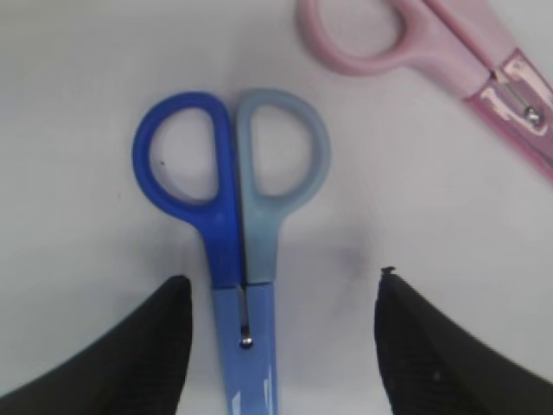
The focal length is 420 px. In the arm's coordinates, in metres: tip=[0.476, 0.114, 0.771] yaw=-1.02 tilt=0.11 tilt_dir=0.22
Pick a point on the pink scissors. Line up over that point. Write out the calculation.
Pink scissors: pixel (449, 44)
Spot straight below the gripper: (283, 289)
Error right in the image: about 0.042 m
Error up in the image: about 0.070 m
Image right, in the arm's axes = (cos(yaw), sin(yaw)) = (cos(-1.02), sin(-1.02)) = (0.523, -0.852)
Image up, in the arm's axes = (-sin(yaw), cos(yaw)) = (0.852, 0.523)
Move = error right * image right + error up * image up = 0.042 * (0.523, -0.852) + 0.070 * (0.852, 0.523) = (0.082, 0.001) m
Target = tip + move = (0.476, 0.114) + (0.082, 0.001) = (0.558, 0.115) m
Length of the move = sqrt(0.082^2 + 0.001^2) = 0.082 m
Lined up before moving (within 0.02 m)? 0.082 >= 0.02, so no
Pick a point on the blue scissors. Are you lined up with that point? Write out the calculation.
Blue scissors: pixel (238, 234)
Spot straight below the gripper: (283, 289)
Error right in the image: about -0.013 m
Error up in the image: about 0.019 m
Image right, in the arm's axes = (cos(yaw), sin(yaw)) = (cos(-1.02), sin(-1.02)) = (0.523, -0.852)
Image up, in the arm's axes = (-sin(yaw), cos(yaw)) = (0.852, 0.523)
Move = error right * image right + error up * image up = -0.013 * (0.523, -0.852) + 0.019 * (0.852, 0.523) = (0.009, 0.021) m
Target = tip + move = (0.476, 0.114) + (0.009, 0.021) = (0.485, 0.135) m
Length of the move = sqrt(0.009^2 + 0.021^2) = 0.023 m
Lined up (within 0.02 m)? 0.023 >= 0.02, so no
